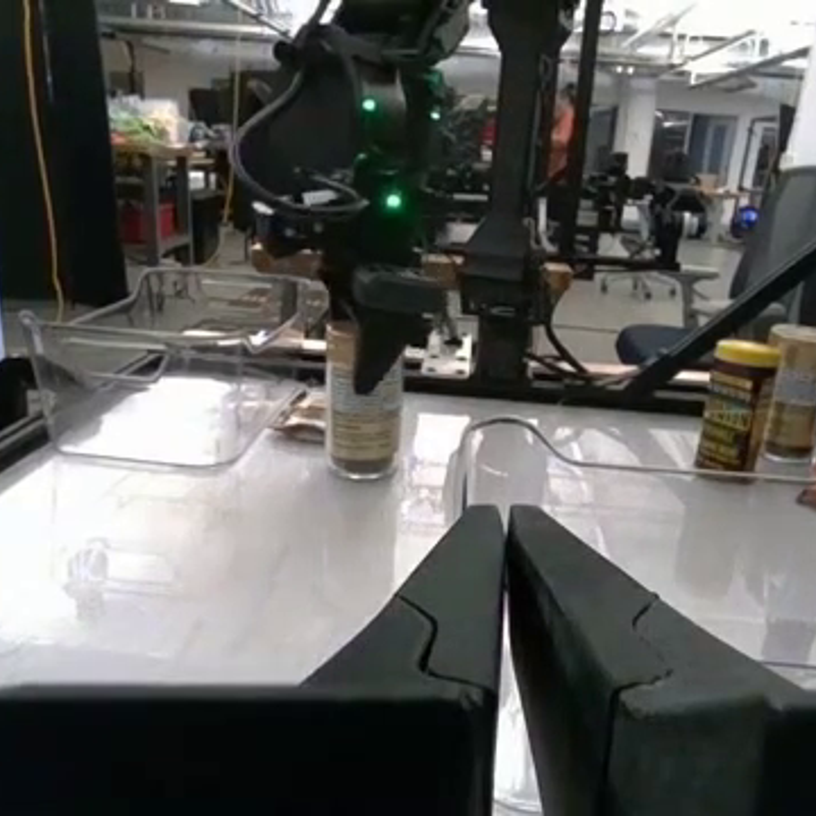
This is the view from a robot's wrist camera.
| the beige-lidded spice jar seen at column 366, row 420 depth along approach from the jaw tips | 40.4 centimetres |
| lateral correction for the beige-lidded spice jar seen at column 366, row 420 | Left |
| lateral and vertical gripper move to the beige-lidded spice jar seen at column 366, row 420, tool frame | 6.7 centimetres to the left, 13.1 centimetres down |
